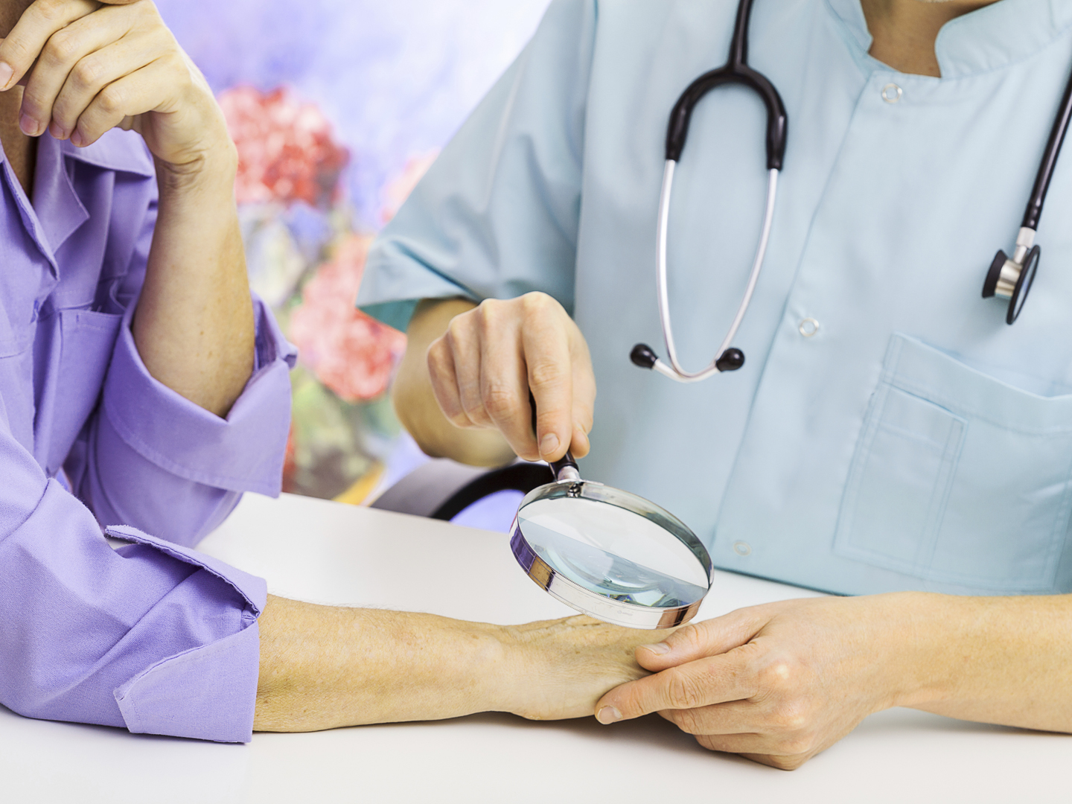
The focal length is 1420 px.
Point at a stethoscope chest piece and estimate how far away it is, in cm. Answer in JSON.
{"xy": [1012, 280], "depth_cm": 72.6}
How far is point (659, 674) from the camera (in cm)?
63.6
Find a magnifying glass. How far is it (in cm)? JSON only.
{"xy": [609, 552], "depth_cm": 63.5}
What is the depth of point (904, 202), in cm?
77.3
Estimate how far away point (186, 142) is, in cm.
71.1
